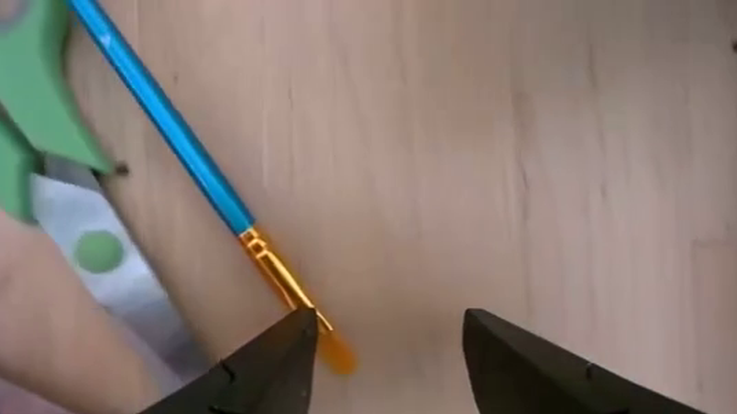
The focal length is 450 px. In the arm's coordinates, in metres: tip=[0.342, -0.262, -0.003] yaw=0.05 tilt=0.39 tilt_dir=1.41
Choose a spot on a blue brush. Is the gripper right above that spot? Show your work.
Blue brush: pixel (198, 173)
Going straight down, the gripper lands at: (386, 326)
Offset right in the picture ≈ -0.042 m
Offset up in the picture ≈ 0.035 m
Picture right, in the arm's axes = (cos(yaw), sin(yaw)) = (cos(0.05), sin(0.05)) = (0.999, 0.050)
Picture up, in the arm's axes = (-sin(yaw), cos(yaw)) = (-0.050, 0.999)
Move = offset right × picture right + offset up × picture up = -0.042 × (0.999, 0.050) + 0.035 × (-0.050, 0.999) = (-0.044, 0.033) m
Target = tip + move = (0.342, -0.262) + (-0.044, 0.033) = (0.298, -0.229) m
Length of the move = √((-0.044)² + 0.033²) = 0.055 m
Lined up (within 0.02 m)? 0.055 ≥ 0.02, so no
